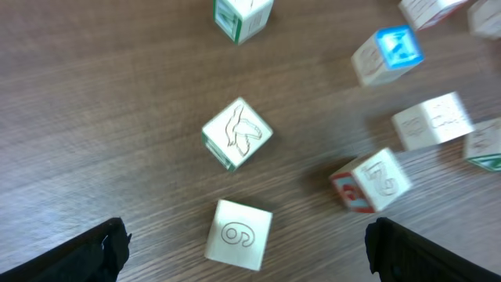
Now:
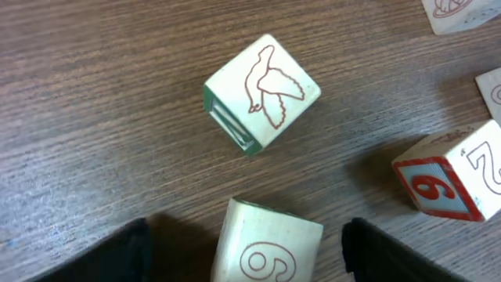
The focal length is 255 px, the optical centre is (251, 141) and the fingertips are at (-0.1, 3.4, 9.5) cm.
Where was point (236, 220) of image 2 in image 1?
[219, 210]
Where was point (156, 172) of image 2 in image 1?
[171, 183]
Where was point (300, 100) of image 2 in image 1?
[259, 138]
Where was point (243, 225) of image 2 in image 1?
[223, 212]
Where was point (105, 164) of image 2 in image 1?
[138, 178]
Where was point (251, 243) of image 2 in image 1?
[227, 223]
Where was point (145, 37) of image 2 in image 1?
[164, 94]
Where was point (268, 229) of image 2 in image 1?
[238, 215]
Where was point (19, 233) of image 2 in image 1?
[86, 221]
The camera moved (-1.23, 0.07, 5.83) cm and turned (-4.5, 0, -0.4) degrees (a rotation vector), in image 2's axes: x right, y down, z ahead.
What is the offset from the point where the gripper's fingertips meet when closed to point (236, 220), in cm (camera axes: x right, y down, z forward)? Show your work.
Same point in image 1: (219, 210)
Lens distortion: small
With the camera's turn undone = (219, 210) rotated by (4.5, 0, 0.4) degrees = (219, 189)
Disparity in y = 189 - 220 = -31 px
Pixels from centre = 189 - 141 = 48 px
Depth = (focal length * move down - pixels from centre * move ahead) / disparity = (255 * 0.07 - 48 * 5.83) / (-31) = (17.85 - 279.84) / (-31) = -261.99 / (-31) = 8.5 cm
Right of the camera = (x - centre x) * depth / focal length = (236 - 251) * 8.5 / 255 = -0.5 cm
Down from the camera = (y - centre y) * depth / focal length = (220 - 141) * 8.5 / 255 = 2.6 cm
Offset = (right, down, depth) - fingertips = (-0.5, 2.6, 8.5) - (-0.1, 3.4, 9.5) = (-0.4, -0.8, -1.0) cm
Would the fingertips close on that exact spot? maybe
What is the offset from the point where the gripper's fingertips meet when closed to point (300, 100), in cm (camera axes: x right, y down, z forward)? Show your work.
Same point in image 1: (259, 138)
Lens distortion: small
With the camera's turn undone = (259, 138) rotated by (4.5, 0, 0.4) degrees = (259, 118)
Disparity in x = 259 - 300 = -41 px
Pixels from centre = 259 - 251 = 8 px
Depth = (focal length * move right - pixels from centre * move ahead) / disparity = (255 * (-1.23) - 8 * 5.83) / (-41) = (-313.65 - 46.64) / (-41) = -360.29 / (-41) = 8.8 cm
Right of the camera = (x - centre x) * depth / focal length = (300 - 251) * 8.8 / 255 = 1.7 cm
Down from the camera = (y - centre y) * depth / focal length = (100 - 141) * 8.8 / 255 = -1.4 cm
Offset = (right, down, depth) - fingertips = (1.7, -1.4, 8.8) - (-0.1, 3.4, 9.5) = (1.8, -4.8, -0.7) cm
Would the fingertips close on that exact spot? no
